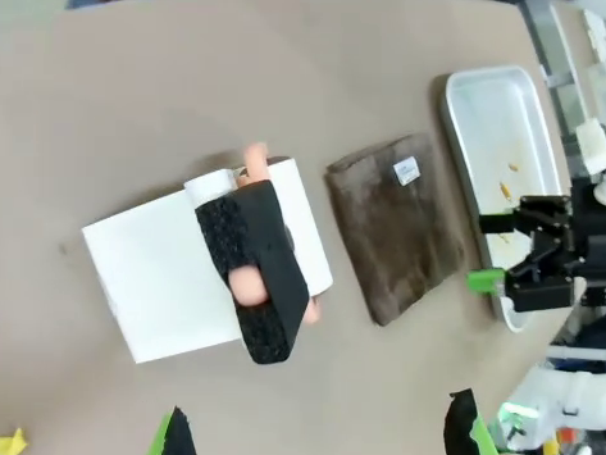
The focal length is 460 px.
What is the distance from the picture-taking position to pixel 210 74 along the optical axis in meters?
0.368

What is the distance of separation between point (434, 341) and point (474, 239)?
0.151 m

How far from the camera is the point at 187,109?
352 mm

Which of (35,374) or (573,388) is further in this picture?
(573,388)

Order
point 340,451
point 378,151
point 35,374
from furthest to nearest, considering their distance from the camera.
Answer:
point 378,151
point 340,451
point 35,374

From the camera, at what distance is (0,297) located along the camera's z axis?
254 mm

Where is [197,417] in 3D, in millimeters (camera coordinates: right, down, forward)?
(-80, 145, 331)

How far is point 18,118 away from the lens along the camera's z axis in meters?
0.271

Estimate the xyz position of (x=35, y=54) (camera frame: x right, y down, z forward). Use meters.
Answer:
(-0.189, -0.128, 0.279)

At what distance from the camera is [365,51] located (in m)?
0.488

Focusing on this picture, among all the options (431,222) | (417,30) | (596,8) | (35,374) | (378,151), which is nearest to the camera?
(35,374)

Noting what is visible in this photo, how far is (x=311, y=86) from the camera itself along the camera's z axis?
1.425 feet

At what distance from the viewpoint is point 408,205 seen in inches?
19.09

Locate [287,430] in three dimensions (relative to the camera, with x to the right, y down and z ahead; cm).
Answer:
(-1.2, 17.7, 38.2)

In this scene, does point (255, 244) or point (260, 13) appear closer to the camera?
point (255, 244)

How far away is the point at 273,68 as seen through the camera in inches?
16.06

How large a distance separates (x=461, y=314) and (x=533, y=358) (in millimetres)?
251

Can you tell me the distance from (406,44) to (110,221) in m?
0.419

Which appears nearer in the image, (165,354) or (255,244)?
(255,244)

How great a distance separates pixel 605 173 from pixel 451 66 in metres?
0.315

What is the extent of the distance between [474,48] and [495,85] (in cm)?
6.6

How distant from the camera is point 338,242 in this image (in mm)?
436

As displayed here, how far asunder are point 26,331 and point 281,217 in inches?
7.21
